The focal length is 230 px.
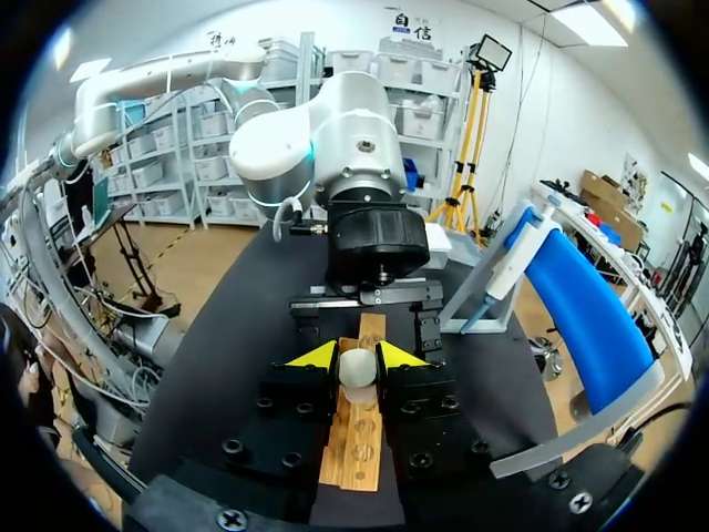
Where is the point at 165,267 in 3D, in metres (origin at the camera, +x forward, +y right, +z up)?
(1.594, -1.771, -0.076)

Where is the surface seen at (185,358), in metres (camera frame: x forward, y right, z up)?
(0.307, -0.313, -0.179)

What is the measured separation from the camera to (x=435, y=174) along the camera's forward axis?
2122 mm

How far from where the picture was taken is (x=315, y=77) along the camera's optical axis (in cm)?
141.5

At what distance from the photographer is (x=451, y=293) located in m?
0.498

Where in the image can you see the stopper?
(357, 368)

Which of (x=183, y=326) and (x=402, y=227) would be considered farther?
(x=183, y=326)

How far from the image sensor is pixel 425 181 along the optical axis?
2156 mm

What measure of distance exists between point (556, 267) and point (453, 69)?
1.751 m

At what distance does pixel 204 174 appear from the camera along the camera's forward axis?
1.775 metres

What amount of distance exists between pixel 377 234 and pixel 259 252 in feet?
1.739

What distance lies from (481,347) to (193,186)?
2.916 meters

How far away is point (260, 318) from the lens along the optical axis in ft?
1.351

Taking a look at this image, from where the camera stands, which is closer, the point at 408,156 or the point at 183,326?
the point at 183,326

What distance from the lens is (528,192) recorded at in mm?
2123

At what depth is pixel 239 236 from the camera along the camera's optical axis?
2039 mm

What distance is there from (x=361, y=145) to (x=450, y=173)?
1.720 meters

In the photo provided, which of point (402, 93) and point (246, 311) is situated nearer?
point (246, 311)

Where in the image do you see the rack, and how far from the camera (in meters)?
(357, 449), 0.177 meters
